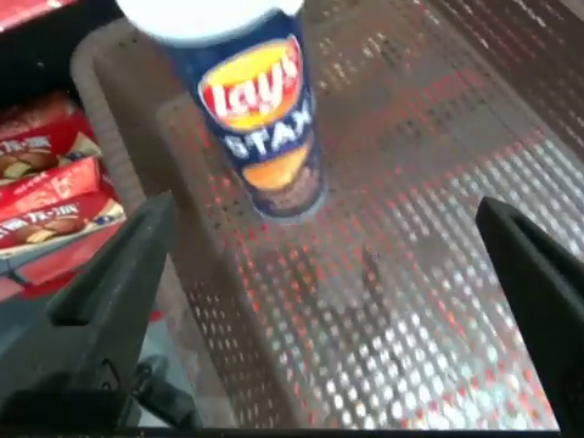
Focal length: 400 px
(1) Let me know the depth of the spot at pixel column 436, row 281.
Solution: 0.312 m, roughly.
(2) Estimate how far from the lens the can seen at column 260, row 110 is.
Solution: Around 0.194 m.
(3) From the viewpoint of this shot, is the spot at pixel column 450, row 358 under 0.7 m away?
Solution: yes
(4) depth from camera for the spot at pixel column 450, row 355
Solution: Approximately 0.295 m.
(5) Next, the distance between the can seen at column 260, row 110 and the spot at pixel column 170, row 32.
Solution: About 0.057 m, straight-line.
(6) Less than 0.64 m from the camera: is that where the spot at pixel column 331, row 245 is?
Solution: yes
